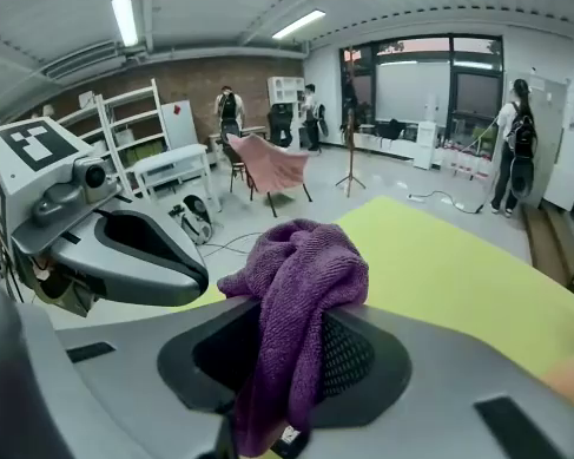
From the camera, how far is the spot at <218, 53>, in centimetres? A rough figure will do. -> 255 centimeters
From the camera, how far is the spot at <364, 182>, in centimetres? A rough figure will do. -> 245 centimeters
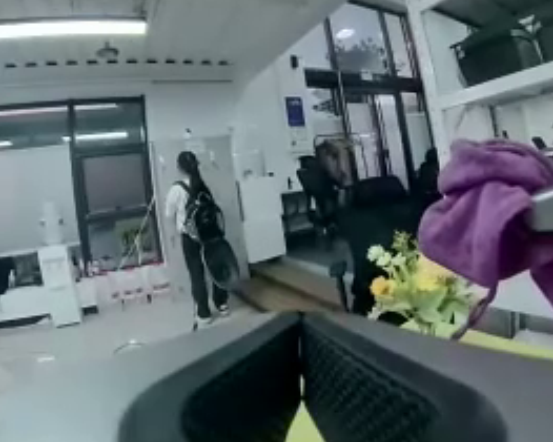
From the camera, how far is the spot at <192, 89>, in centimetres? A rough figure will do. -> 398 centimeters
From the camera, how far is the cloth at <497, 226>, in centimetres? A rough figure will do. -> 17 centimeters
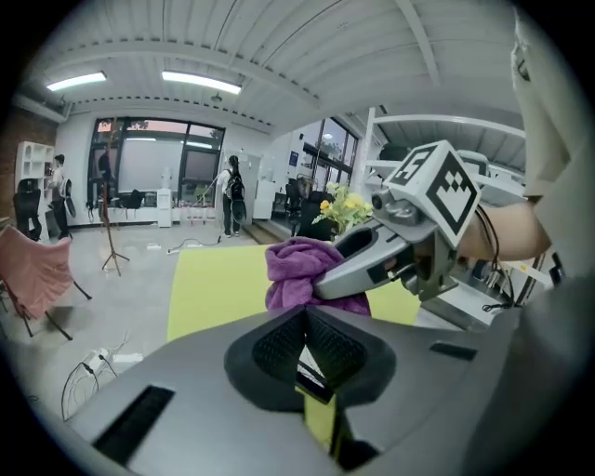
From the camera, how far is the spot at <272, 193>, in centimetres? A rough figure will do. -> 372 centimeters
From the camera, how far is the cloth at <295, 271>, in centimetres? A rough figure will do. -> 13 centimeters
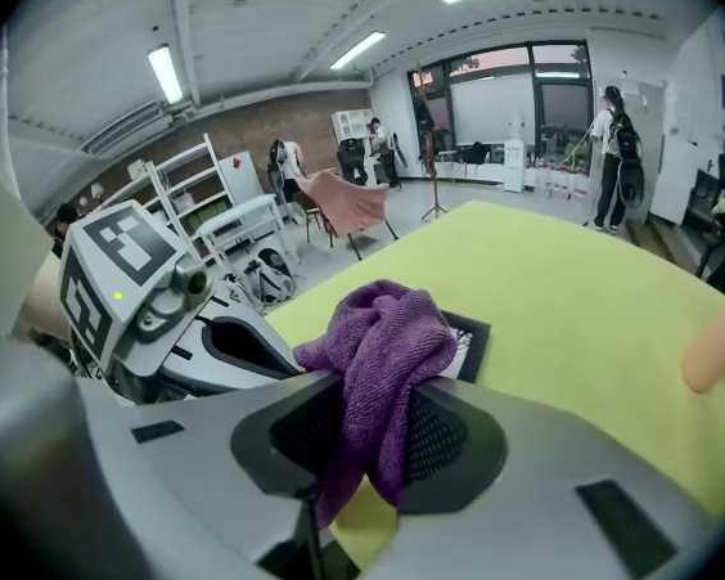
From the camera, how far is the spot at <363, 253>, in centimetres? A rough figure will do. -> 198 centimeters
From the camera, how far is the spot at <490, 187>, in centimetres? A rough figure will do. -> 286 centimeters
